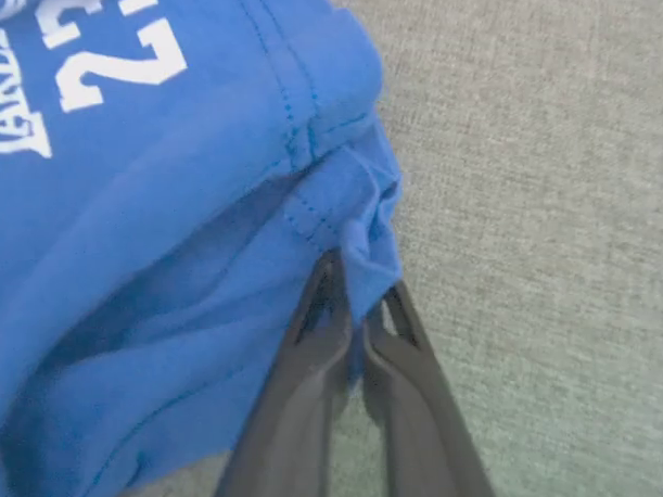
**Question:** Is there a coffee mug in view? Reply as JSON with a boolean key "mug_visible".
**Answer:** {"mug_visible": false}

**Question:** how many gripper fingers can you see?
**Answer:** two

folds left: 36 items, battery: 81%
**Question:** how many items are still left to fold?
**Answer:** There are 36 items left to fold.

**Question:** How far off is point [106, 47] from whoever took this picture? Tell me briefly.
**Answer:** Roughly 4.9 inches from the viewpoint.

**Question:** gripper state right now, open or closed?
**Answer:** closed on the fabric

